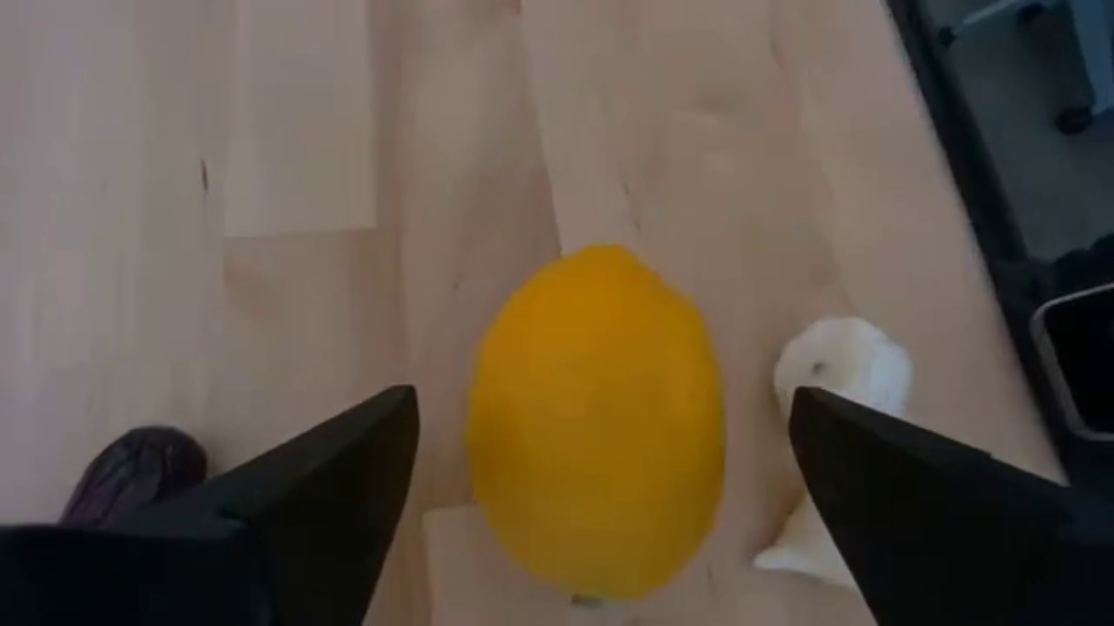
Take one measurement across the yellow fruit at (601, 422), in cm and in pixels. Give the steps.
Actual size ≈ 5.1 cm
Endpoints: (467, 422), (723, 422)
Size in the image = 723 - 467 = 256 px
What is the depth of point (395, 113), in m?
0.172
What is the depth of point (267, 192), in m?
0.158
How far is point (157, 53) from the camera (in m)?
0.165
